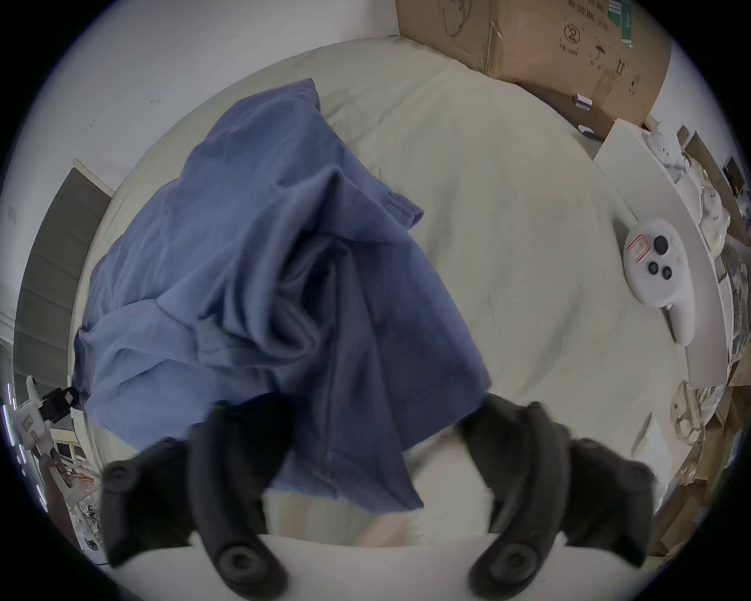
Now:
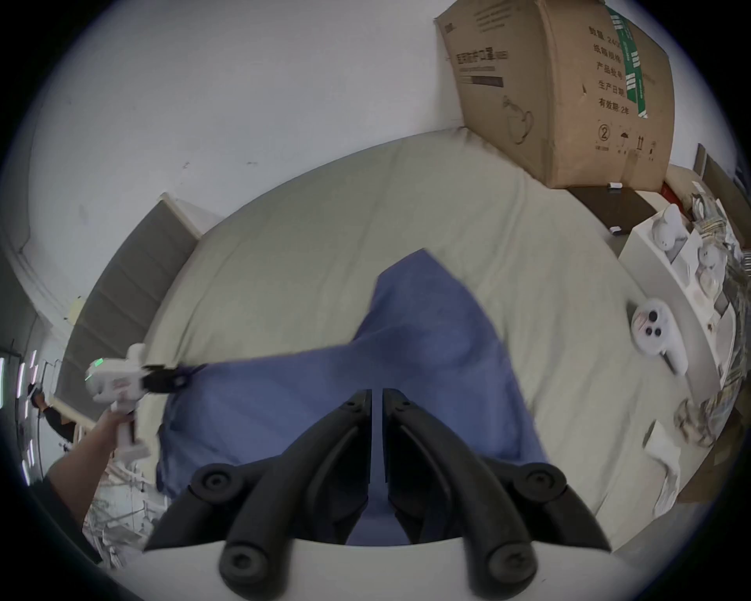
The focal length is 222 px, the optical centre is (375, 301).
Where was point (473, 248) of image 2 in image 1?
[348, 120]
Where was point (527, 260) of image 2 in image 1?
[436, 129]
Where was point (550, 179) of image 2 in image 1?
[492, 67]
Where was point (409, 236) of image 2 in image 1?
hidden
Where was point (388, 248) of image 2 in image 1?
hidden
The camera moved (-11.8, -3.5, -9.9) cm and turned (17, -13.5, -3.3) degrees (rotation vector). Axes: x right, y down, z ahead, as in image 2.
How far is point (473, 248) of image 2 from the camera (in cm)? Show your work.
Same point in image 1: (348, 120)
Lens distortion: too large to triangulate
Estimated depth ≈ 30.1 cm
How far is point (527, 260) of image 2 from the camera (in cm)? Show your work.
Same point in image 1: (436, 129)
Lens distortion: too large to triangulate
Estimated depth ≈ 25.9 cm
